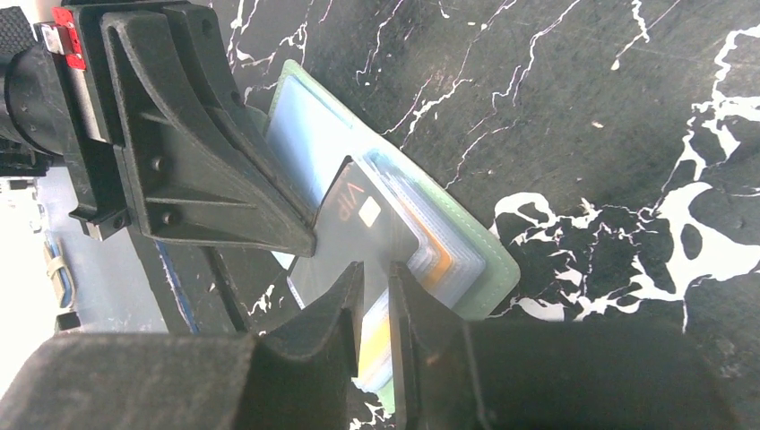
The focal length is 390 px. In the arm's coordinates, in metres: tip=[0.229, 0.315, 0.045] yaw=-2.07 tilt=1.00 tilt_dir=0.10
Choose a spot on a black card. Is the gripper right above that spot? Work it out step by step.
Black card: pixel (362, 232)
Spot straight below the gripper: (421, 255)
Error right in the image ~ -0.015 m
Error up in the image ~ 0.011 m
Image right, in the arm's axes = (cos(yaw), sin(yaw)) = (cos(-2.07), sin(-2.07)) = (-0.479, -0.878)
Image up, in the arm's axes = (-sin(yaw), cos(yaw)) = (0.878, -0.479)
Move = error right * image right + error up * image up = -0.015 * (-0.479, -0.878) + 0.011 * (0.878, -0.479) = (0.017, 0.008) m
Target = tip + move = (0.229, 0.315) + (0.017, 0.008) = (0.246, 0.323) m
Distance to move = sqrt(0.017**2 + 0.008**2) = 0.019 m
Lined up (within 0.02 m)? 0.019 < 0.02, so yes
